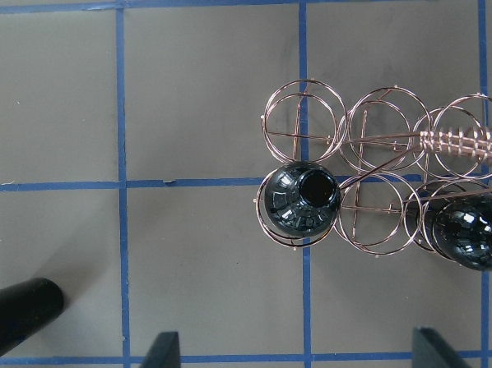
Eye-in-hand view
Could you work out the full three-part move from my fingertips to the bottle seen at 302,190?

Right by 0.012 meters, then up by 0.054 meters, then forward by 0.097 meters

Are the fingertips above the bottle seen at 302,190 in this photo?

No

